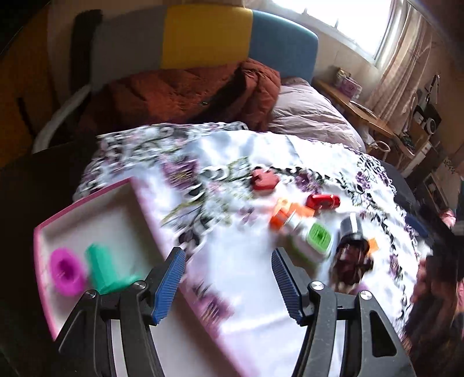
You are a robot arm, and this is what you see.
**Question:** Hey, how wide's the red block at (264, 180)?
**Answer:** Approx. 0.033 m.

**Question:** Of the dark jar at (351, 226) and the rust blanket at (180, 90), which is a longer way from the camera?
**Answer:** The rust blanket.

